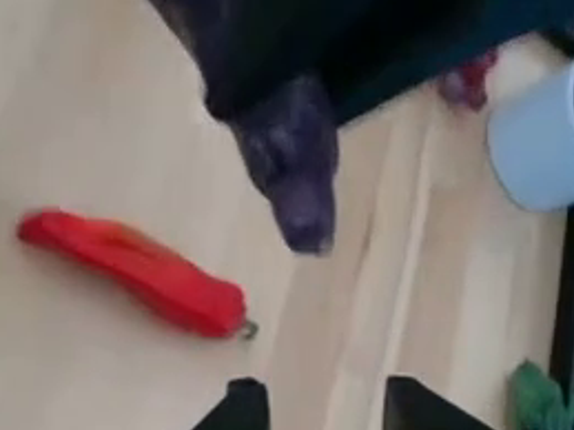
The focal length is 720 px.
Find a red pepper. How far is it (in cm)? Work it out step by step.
Location: (138, 273)
Endpoints: (35, 212), (245, 327)
Apparent size = √((245 − 35)² + (327 − 212)²) = 239 px
Actual size ≈ 12.5 cm
Distance from the camera = focal length × actual size / apparent size = 720 × 12.5 / 239 = 37.7 cm
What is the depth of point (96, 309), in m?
0.38
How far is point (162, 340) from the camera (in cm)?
39.5
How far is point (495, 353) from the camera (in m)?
0.53
